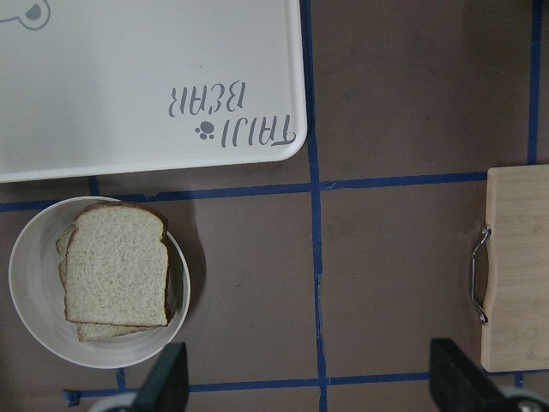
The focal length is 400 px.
### Give me the range from the camera to the plate at 37,291. [metres]
0.452 m

### Is the plate at 37,291 rightward of where the gripper currently is? Write 1 for yes and 0 for no.
0

